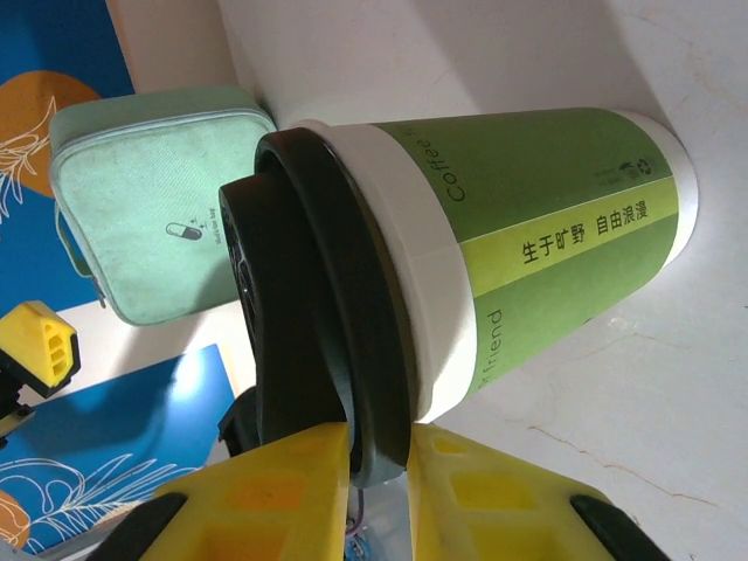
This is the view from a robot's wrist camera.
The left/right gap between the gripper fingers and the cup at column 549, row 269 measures four centimetres to the right.
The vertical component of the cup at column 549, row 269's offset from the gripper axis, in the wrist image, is three centimetres up.
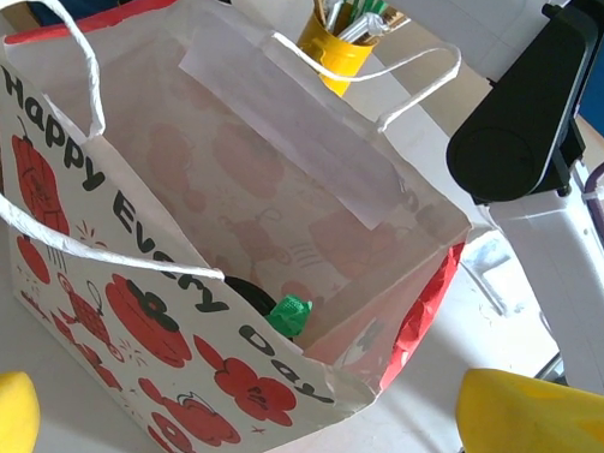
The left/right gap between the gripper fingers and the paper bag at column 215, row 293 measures one centimetre to the left.
